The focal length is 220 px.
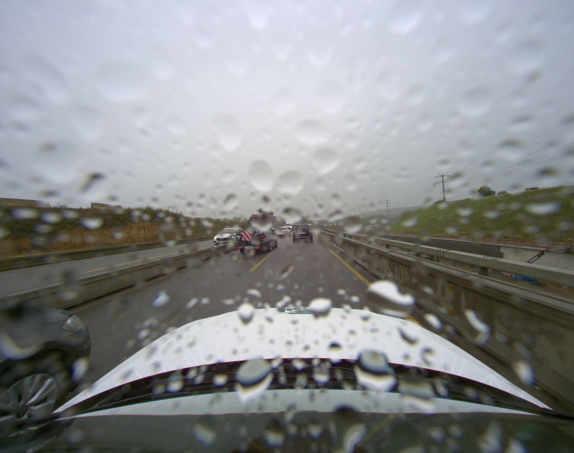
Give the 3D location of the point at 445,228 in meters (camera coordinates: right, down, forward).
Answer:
(55.10, 0.72, 75.37)

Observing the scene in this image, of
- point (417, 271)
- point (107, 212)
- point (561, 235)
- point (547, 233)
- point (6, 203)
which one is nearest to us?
point (417, 271)

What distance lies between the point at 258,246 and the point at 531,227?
5961 cm

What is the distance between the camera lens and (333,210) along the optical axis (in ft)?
100

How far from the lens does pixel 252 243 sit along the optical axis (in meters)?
11.3

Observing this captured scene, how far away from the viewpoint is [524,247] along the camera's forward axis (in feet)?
126

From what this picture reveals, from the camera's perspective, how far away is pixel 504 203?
6043 cm

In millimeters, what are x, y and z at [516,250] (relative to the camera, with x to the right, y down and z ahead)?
(42684, 4428, 39940)

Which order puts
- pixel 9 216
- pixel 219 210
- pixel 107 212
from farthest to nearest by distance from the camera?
pixel 107 212
pixel 9 216
pixel 219 210

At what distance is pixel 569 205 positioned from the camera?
134 ft

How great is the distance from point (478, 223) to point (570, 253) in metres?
32.9

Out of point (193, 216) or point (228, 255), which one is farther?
point (193, 216)

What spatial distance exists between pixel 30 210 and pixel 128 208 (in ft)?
28.7

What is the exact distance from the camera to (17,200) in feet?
67.6

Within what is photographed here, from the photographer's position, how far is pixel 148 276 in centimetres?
654

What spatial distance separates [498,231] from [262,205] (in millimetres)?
63518

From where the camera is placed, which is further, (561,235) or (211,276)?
(561,235)

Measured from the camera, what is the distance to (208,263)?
1076cm

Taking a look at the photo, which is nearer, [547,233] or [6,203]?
[6,203]

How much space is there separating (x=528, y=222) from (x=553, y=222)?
5205 mm

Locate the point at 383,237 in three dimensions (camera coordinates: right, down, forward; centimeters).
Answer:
(335, 38, 762)

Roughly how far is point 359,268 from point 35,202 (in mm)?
30013

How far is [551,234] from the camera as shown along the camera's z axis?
124ft
